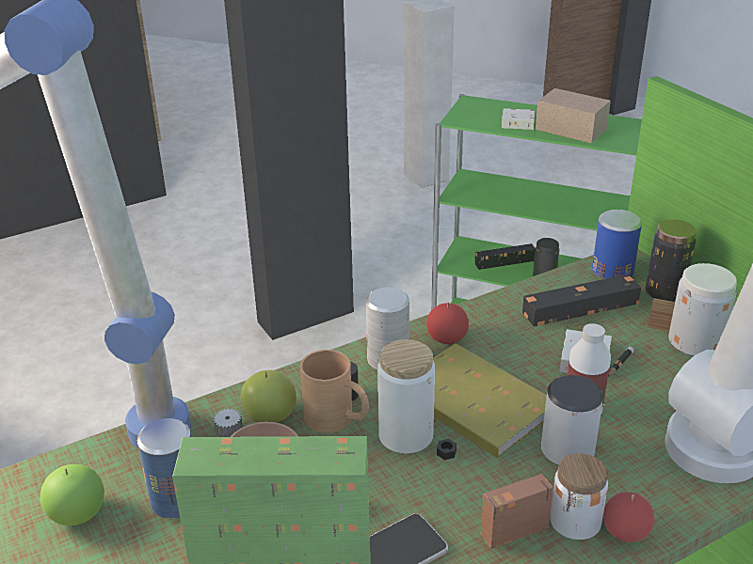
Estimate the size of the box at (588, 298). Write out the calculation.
Physical size ≈ 20.7 cm
Opposite edges: (522, 312), (640, 287)
Apparent size = √((640 - 522)² + (312 - 287)²) = 121 px
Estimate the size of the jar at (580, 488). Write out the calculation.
Physical size ≈ 10.7 cm
Opposite edges: (572, 537), (586, 454)
Apparent size = √((586 - 572)² + (537 - 454)²) = 84 px
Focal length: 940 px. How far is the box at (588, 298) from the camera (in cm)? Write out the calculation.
Distance = focal length · physical size / apparent size = 940 · 20.7 / 121 = 160.8 cm
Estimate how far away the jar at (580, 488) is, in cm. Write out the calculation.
Distance = focal length · physical size / apparent size = 940 · 10.7 / 84 = 119.7 cm
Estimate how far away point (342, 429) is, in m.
1.362
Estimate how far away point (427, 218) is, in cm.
369.9
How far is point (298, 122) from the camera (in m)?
2.703
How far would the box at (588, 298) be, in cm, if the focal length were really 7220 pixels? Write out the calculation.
Distance = focal length · physical size / apparent size = 7220 · 20.7 / 121 = 1235.2 cm
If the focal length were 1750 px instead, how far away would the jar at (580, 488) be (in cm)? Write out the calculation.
Distance = focal length · physical size / apparent size = 1750 · 10.7 / 84 = 222.9 cm
